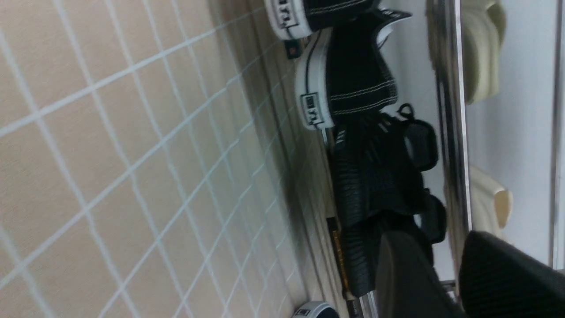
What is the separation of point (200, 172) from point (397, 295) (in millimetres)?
239

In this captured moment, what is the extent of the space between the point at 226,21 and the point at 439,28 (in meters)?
0.22

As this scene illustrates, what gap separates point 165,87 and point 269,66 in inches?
10.37

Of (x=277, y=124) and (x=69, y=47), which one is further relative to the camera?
(x=277, y=124)

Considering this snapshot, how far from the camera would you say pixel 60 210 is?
179 mm

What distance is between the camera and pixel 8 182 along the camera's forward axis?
0.16 m

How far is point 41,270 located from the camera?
16.6cm

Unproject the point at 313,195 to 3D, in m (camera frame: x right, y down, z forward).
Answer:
(0.048, 0.053, 0.664)

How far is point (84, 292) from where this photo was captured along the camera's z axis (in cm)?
18.6

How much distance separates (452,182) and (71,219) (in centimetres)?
43.6

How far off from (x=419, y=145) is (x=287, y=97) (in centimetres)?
20.1

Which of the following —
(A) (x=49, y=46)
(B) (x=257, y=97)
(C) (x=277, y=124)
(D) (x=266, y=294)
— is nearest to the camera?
(A) (x=49, y=46)

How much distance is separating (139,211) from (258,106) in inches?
9.65

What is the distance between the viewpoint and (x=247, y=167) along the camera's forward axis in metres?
0.40

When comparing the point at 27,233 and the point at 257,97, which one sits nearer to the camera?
the point at 27,233

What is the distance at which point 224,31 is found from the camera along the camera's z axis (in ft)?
1.25

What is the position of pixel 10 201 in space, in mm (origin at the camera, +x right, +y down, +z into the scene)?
(-107, 15, 156)

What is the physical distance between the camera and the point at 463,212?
504 millimetres

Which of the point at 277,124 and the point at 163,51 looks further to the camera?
the point at 277,124

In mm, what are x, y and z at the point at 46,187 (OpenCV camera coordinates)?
(-103, 10, 173)

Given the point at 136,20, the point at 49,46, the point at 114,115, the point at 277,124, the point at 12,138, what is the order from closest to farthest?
the point at 12,138 < the point at 49,46 < the point at 114,115 < the point at 136,20 < the point at 277,124

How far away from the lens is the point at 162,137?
10.31 inches

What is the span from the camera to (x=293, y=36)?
313mm
